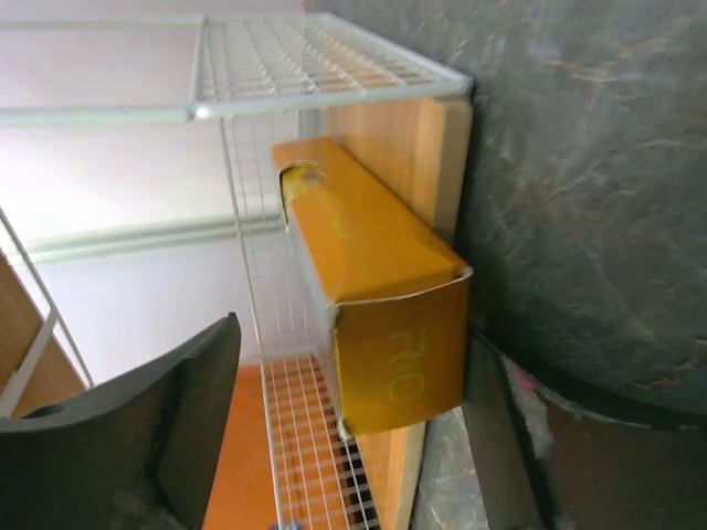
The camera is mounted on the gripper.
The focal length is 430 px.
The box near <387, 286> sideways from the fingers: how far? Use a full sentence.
The left/right gap between the gripper fingers and the box near <387, 286> measures 1.0 centimeters to the right.

